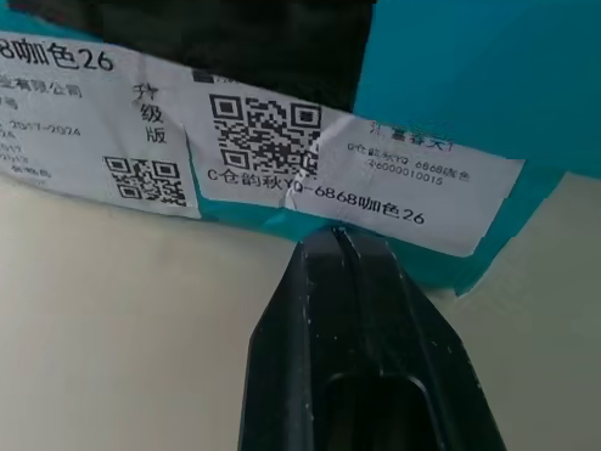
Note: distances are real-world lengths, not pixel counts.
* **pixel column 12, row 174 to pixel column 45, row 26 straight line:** 2 in
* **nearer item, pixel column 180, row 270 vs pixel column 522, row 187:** pixel column 522, row 187
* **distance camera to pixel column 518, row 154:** 3 in
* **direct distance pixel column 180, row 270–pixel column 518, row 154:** 3 in
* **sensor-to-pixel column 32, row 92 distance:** 3 in
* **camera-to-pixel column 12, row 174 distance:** 4 in
